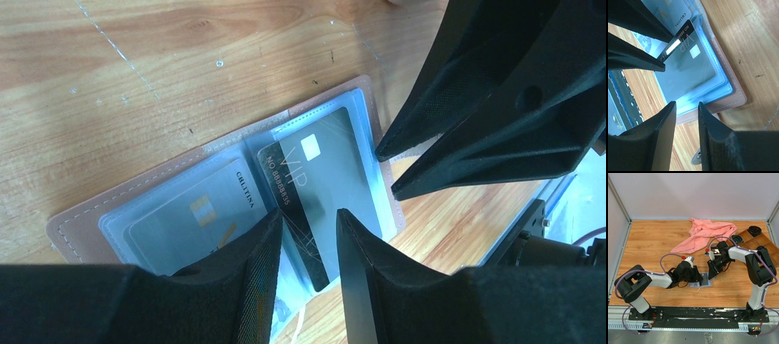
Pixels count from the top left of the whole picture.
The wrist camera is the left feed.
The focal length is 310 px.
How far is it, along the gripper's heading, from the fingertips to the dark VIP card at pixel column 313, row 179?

2 centimetres.

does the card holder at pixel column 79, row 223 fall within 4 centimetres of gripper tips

No.

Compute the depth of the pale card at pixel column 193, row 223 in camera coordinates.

13 centimetres.

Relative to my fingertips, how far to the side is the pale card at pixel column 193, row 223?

5 centimetres to the left.

